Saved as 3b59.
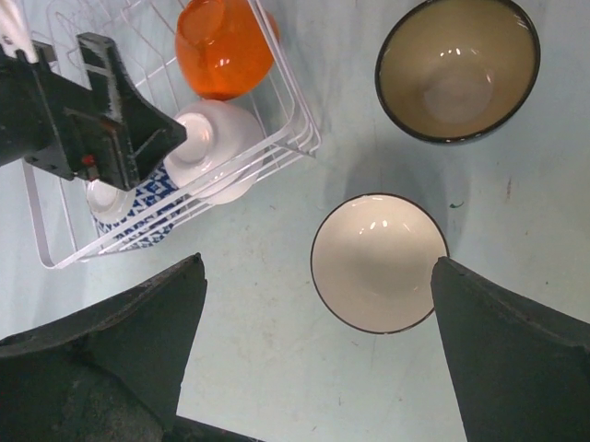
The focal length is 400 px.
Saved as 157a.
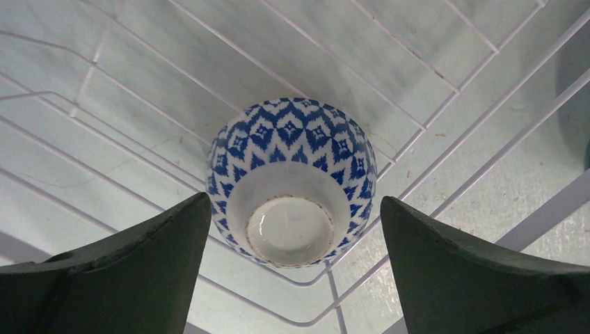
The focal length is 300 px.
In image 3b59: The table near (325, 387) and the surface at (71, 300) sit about 14.8 inches from each other.
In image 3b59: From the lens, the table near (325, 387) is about 15.3 inches away.
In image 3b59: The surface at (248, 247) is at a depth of 17.5 inches.
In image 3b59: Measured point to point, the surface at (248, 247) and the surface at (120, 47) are 14.0 inches apart.
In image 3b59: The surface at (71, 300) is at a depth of 21.9 inches.
